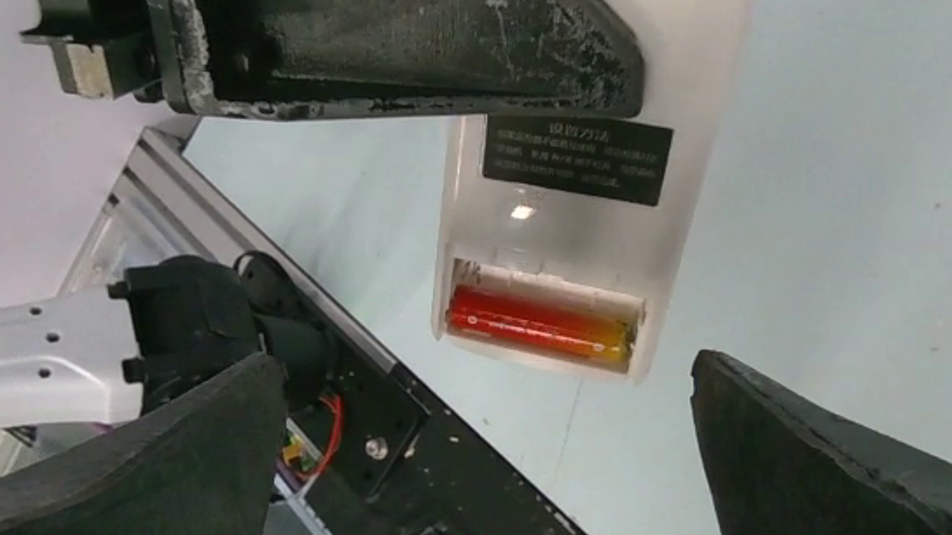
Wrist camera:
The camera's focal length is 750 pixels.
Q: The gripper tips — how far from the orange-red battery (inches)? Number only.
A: 1.4
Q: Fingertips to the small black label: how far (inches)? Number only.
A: 1.9
